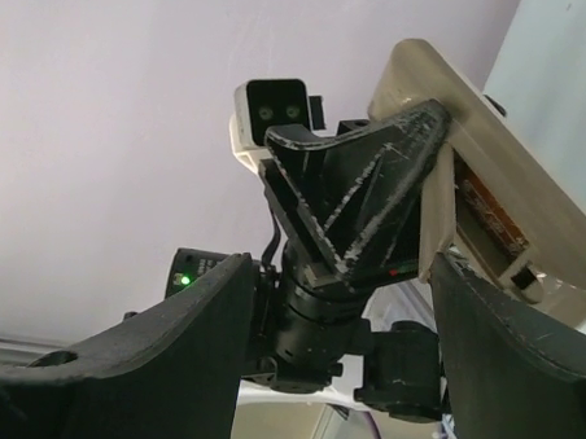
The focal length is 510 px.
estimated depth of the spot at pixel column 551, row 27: 555 mm
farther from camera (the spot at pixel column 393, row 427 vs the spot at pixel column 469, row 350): The spot at pixel column 393, row 427
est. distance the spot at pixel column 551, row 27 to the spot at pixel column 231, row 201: 468 mm
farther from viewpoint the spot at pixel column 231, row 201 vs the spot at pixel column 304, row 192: The spot at pixel column 231, row 201
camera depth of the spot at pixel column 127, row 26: 625 mm
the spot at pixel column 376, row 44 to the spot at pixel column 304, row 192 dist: 485 mm
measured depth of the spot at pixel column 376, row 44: 672 mm
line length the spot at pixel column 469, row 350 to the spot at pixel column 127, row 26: 630 mm
